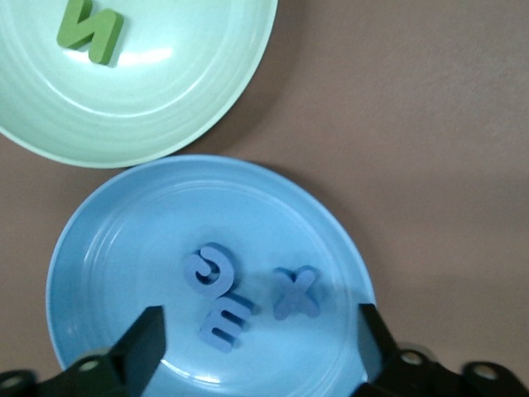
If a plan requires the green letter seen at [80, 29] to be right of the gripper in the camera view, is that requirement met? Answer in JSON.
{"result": "no"}
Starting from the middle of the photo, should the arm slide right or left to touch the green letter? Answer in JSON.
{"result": "left"}
